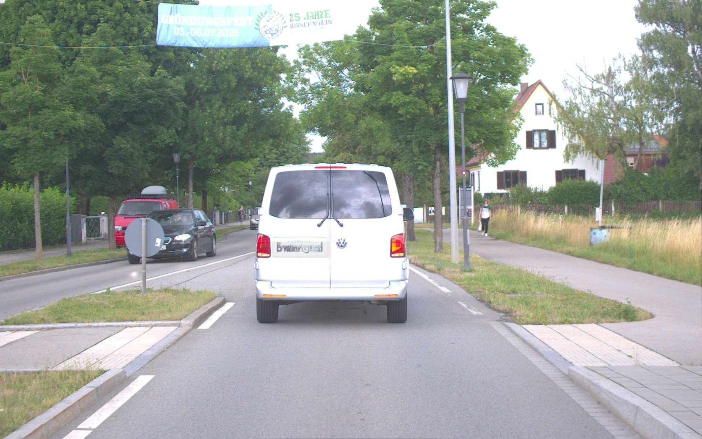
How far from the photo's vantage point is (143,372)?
11263 millimetres

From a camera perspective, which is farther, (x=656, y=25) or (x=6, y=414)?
(x=656, y=25)

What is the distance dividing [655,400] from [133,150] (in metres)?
30.4

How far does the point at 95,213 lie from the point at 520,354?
4997 cm

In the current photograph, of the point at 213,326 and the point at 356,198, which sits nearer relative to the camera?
the point at 356,198

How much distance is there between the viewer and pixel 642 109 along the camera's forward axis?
79387 millimetres

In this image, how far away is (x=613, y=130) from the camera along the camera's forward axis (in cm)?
7767

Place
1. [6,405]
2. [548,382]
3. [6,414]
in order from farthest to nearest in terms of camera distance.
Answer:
[548,382] → [6,405] → [6,414]

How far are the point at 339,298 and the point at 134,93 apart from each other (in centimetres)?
2503

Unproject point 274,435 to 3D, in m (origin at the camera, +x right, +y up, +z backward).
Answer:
(-0.48, -1.42, -8.11)

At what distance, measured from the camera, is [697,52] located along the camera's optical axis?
74.4 metres

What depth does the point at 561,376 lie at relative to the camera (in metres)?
11.0

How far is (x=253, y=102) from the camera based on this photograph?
2307 inches

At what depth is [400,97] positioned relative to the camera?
33174 mm

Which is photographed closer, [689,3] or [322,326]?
[322,326]

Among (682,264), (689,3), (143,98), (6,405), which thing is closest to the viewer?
(6,405)

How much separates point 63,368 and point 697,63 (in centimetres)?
6843

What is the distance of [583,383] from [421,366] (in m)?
1.85

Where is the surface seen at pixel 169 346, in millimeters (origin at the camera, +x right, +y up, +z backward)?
(-1845, -1346, -12913)

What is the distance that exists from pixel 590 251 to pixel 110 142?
14.9 m

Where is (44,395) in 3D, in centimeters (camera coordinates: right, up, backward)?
(-225, -132, -926)

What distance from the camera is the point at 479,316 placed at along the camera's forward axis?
16.5 metres

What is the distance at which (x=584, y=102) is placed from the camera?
79122mm
